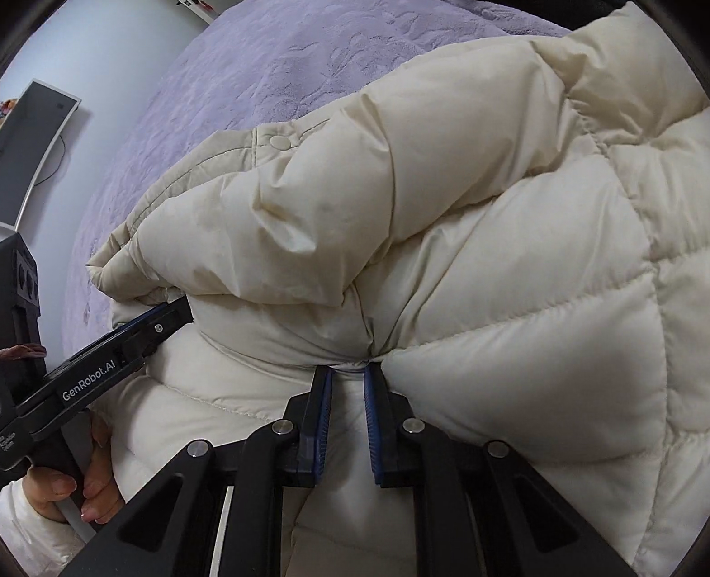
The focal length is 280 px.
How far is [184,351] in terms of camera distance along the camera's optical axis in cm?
12.3

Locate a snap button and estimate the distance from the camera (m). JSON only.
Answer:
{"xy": [280, 141], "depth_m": 0.125}

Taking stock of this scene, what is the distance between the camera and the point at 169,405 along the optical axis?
108mm

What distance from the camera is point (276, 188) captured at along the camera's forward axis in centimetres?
8.5

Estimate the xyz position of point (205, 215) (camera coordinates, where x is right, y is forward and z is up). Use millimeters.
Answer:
(-59, 96, 30)

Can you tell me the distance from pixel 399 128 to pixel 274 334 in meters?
0.09

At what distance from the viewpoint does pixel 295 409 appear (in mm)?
83

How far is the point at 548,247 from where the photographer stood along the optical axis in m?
0.07

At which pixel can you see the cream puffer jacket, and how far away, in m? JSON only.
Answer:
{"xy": [514, 276], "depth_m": 0.072}

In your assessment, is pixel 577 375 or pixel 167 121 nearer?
pixel 577 375

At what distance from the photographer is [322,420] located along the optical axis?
77 mm

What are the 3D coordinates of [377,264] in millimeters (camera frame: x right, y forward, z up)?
(8, 96, 8)

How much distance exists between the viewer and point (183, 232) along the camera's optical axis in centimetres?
10.1

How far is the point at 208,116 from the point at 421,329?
372 millimetres

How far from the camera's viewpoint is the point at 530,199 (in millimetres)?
75

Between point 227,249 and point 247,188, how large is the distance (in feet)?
0.08

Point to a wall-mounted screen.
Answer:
(30, 145)

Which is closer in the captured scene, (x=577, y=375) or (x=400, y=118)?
(x=577, y=375)

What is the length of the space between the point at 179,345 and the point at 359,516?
0.398 ft

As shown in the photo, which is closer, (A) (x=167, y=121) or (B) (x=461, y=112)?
(B) (x=461, y=112)
